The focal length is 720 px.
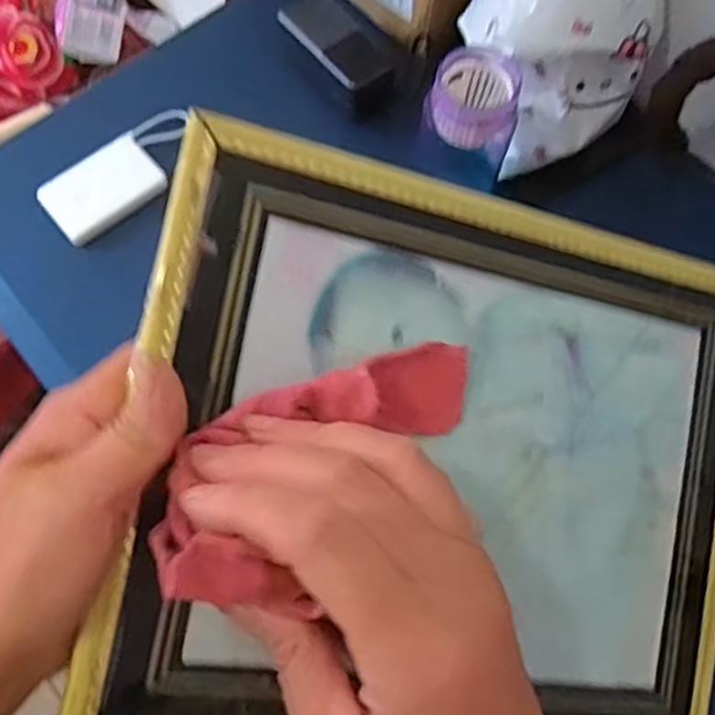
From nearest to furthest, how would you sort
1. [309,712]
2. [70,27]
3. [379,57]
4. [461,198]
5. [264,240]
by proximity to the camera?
[309,712]
[264,240]
[461,198]
[379,57]
[70,27]

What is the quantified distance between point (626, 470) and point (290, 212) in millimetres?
172

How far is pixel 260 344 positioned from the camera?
0.239m

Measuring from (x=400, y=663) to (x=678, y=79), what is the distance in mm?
556

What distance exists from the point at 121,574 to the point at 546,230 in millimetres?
210

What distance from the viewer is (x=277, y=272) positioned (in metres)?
0.242

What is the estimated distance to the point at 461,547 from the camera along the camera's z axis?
0.195 m

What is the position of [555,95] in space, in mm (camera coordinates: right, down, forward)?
(170, -226, 616)

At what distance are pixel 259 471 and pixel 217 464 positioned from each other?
0.015m

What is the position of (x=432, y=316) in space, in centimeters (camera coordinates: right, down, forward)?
(2.7, -1.6, 26.6)

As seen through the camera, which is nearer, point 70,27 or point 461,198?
point 461,198

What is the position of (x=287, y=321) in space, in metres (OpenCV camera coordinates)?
(-0.024, -0.012, 0.244)

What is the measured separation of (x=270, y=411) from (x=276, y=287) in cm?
4.3

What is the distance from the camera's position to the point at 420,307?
264 mm

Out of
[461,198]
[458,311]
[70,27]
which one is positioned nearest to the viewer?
[458,311]

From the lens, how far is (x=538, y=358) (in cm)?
28.3

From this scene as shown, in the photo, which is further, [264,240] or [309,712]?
[264,240]

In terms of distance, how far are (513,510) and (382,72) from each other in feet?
1.697

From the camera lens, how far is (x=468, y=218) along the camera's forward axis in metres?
0.296

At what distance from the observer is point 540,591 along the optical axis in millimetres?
281

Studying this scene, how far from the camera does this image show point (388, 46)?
678 mm

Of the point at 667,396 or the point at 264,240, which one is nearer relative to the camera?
the point at 264,240

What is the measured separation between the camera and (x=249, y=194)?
237mm
